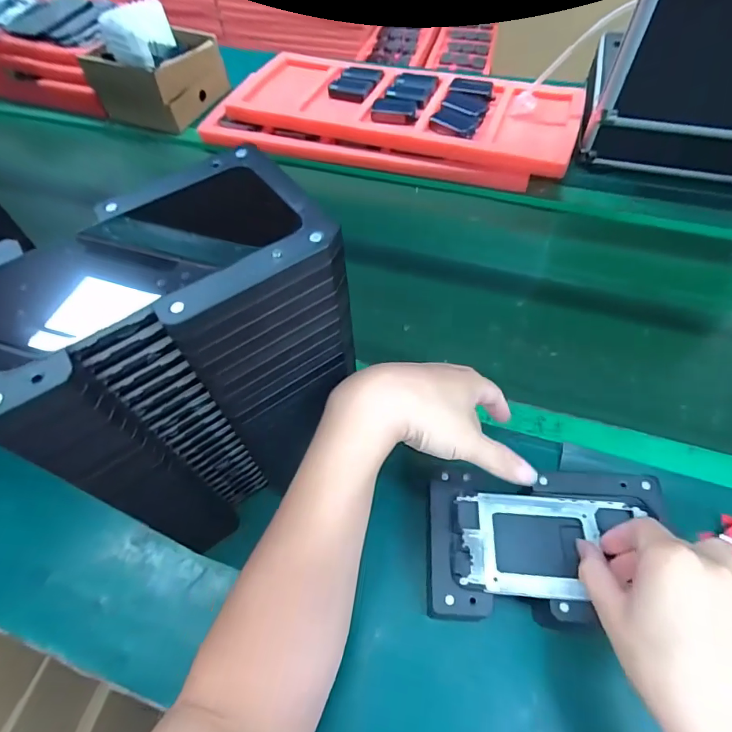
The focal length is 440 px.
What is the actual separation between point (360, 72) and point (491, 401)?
0.713 meters

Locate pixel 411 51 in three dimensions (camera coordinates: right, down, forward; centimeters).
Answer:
(16.3, -112.9, 159.5)

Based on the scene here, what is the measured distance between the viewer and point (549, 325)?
0.537m

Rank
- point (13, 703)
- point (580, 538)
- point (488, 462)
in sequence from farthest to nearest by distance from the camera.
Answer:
point (13, 703) > point (580, 538) > point (488, 462)

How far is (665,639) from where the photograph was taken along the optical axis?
0.245m

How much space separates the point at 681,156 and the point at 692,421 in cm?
39.6

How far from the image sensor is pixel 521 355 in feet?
1.690

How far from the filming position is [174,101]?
78.7 cm

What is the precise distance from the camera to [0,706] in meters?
0.460

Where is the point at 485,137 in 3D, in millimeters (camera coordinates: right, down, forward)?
(178, -339, 660)

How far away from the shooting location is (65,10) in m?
0.887

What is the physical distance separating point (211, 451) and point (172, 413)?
69 mm

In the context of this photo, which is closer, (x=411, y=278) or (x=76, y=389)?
(x=76, y=389)

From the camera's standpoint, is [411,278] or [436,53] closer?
[411,278]

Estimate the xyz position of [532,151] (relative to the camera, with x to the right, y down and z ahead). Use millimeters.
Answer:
(238, -305, 633)

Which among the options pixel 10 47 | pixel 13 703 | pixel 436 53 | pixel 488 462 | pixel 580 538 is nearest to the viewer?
pixel 488 462

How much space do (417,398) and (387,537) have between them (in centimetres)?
17.1

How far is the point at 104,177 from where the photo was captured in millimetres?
811

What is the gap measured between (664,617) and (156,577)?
0.382 meters

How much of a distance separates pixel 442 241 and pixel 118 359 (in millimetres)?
463

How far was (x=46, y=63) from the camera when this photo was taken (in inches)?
34.28

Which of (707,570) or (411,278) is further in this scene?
(411,278)

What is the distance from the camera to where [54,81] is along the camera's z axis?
89.9 centimetres
